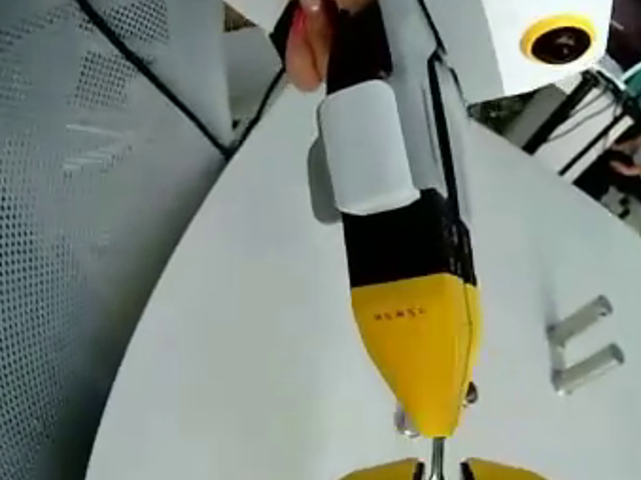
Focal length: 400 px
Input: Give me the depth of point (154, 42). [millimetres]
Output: 216 millimetres
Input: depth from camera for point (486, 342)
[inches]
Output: 11.1 inches
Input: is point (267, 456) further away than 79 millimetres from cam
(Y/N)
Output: Y
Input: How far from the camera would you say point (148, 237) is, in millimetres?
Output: 268 millimetres
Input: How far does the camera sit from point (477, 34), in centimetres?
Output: 11.2 centimetres
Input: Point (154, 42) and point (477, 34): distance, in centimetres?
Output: 19.6 centimetres
